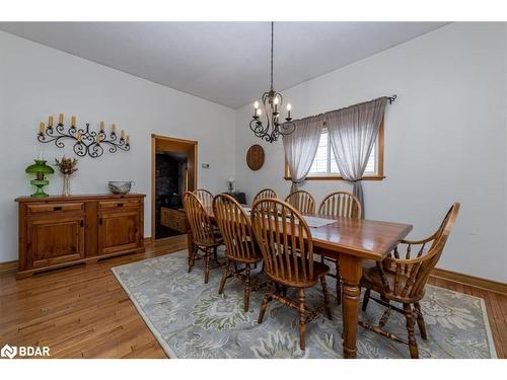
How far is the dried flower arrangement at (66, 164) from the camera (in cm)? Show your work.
Edges: (55, 164), (77, 164)
Actual size ≈ 29.9 cm
Apparent size = 77 − 55 = 22 px
Focal length ≈ 200 px
Distance = focal length × actual size ÷ apparent size = 200 × 29.9 ÷ 22 = 271.8 cm
